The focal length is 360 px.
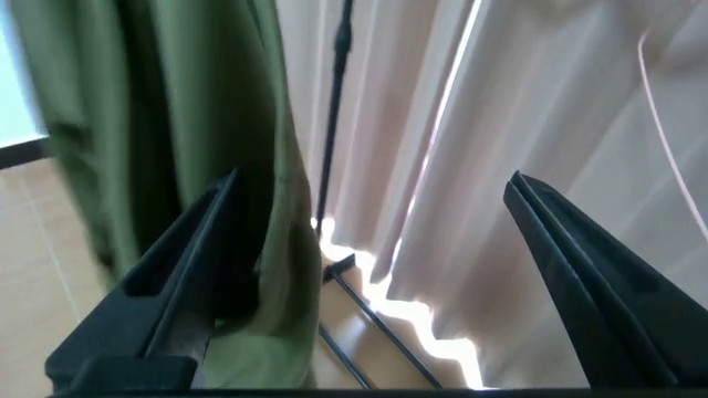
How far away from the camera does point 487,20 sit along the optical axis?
0.591 m

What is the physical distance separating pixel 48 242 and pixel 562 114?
5.100 ft

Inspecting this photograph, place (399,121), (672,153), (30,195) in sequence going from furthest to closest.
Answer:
(30,195)
(399,121)
(672,153)

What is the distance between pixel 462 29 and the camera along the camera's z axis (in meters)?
0.623

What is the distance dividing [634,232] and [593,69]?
0.987ft

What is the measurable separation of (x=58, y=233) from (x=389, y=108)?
1.242 m

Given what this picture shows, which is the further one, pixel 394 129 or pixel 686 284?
pixel 394 129

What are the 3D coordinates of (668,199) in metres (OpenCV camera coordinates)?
(0.505, -0.001, 0.564)

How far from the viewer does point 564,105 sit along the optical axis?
58.9 cm

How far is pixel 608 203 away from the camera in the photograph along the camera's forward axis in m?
0.627

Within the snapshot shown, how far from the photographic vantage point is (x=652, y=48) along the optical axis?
0.479 m

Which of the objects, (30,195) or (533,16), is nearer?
(533,16)

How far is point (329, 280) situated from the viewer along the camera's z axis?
117.2 cm

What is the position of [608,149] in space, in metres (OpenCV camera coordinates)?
(0.421, -0.083, 0.581)

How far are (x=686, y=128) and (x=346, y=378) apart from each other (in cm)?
89.2

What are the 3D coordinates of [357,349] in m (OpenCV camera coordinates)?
(0.016, 0.427, 1.019)

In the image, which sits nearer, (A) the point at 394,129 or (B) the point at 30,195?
(A) the point at 394,129

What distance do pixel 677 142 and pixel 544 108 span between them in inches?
7.40

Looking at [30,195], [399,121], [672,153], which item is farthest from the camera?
[30,195]

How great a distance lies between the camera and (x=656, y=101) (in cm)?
50.7

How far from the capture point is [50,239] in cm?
122.3

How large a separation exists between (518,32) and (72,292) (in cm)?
137.1

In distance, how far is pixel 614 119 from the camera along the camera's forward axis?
0.553 m
